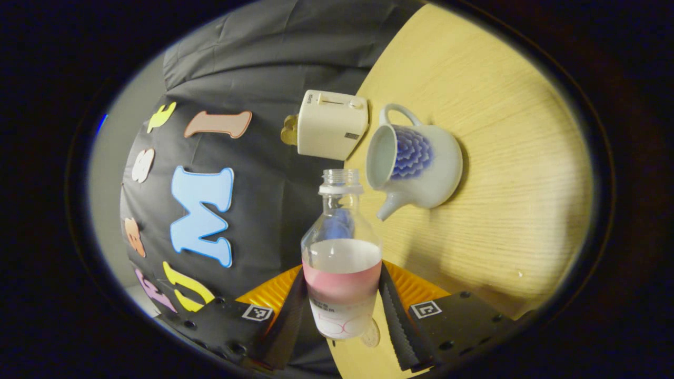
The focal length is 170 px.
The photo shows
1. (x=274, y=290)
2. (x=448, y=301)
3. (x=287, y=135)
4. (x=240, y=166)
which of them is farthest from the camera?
(x=240, y=166)

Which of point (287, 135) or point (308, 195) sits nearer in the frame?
point (287, 135)

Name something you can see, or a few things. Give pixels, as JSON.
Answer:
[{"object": "open teapot", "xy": [416, 163]}, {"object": "uncapped water bottle", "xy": [342, 263]}]

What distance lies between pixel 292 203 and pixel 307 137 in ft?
0.855

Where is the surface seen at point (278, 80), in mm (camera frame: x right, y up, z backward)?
(-280, 594, -581)

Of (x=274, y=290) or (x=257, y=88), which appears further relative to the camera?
(x=257, y=88)

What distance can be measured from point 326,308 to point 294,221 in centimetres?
45.2

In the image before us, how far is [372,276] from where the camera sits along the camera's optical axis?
0.335 ft

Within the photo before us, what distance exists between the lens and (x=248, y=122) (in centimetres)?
54.4

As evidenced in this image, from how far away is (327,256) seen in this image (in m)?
0.099

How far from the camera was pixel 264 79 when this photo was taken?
1.892 ft

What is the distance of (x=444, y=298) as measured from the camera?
0.205 ft

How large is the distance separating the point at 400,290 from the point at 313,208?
19.00 inches

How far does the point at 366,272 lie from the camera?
9.9 centimetres

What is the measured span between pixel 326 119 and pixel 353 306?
14.13 inches

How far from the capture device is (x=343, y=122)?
13.18 inches

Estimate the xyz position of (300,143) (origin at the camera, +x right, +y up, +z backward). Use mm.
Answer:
(-101, 144, -416)

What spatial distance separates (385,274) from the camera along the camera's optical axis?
113 millimetres
